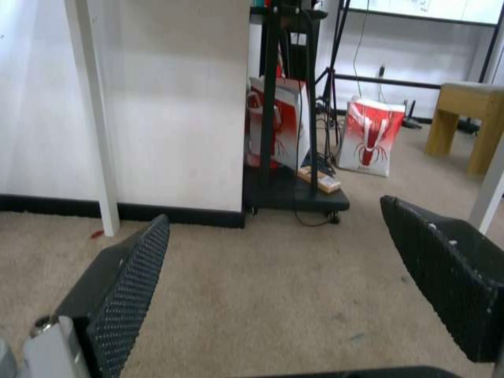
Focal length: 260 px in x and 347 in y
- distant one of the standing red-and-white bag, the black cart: the standing red-and-white bag
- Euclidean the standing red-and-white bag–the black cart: 0.664 m
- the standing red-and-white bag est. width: 0.274 m
